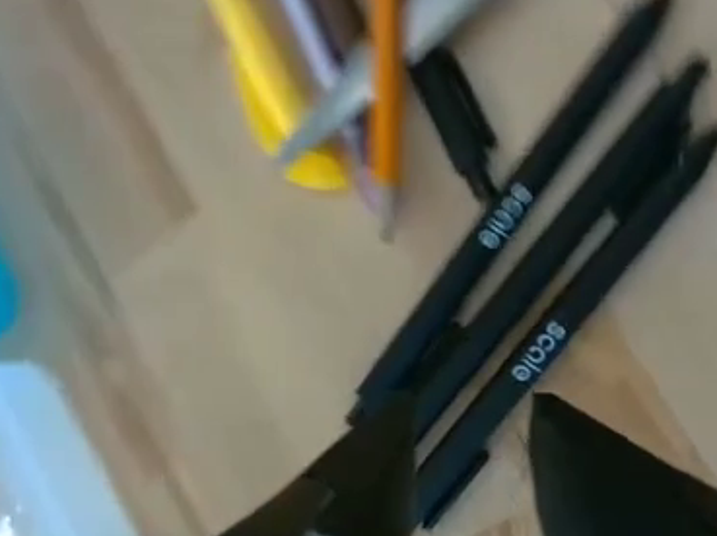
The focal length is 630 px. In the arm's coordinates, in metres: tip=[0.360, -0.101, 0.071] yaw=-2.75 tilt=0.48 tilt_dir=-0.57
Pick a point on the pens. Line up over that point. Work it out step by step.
Pens: pixel (572, 303)
Where the gripper would land: (515, 392)
Error right in the image ≈ 0.015 m
Error up in the image ≈ 0.022 m
Image right, in the arm's axes = (cos(yaw), sin(yaw)) = (cos(-2.75), sin(-2.75)) = (-0.924, -0.382)
Image up, in the arm's axes = (-sin(yaw), cos(yaw)) = (0.382, -0.924)
Move = error right × image right + error up × image up = 0.015 × (-0.924, -0.382) + 0.022 × (0.382, -0.924) = (-0.005, -0.026) m
New position = tip + move = (0.360, -0.101) + (-0.005, -0.026) = (0.355, -0.127) m
Distance to move = √((-0.005)² + (-0.026)²) = 0.026 m
Lined up before moving (within 0.02 m)? 0.026 ≥ 0.02, so no
